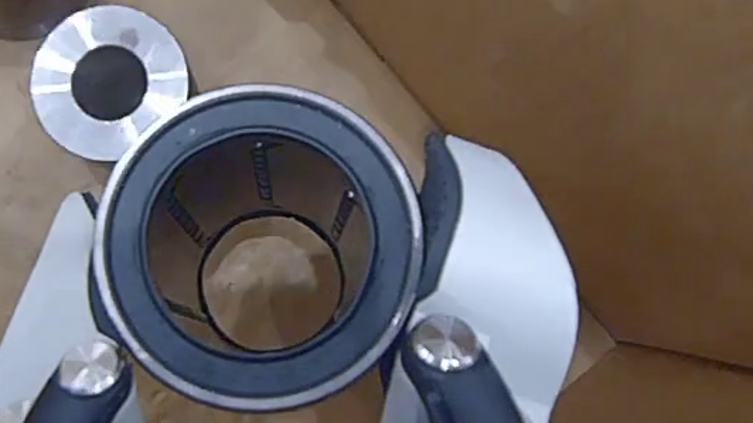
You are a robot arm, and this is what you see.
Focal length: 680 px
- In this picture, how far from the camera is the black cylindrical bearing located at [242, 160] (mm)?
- Looking through the camera, the black cylindrical bearing located at [242, 160] is about 111 mm away.
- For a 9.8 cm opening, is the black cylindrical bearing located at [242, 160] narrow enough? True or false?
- True
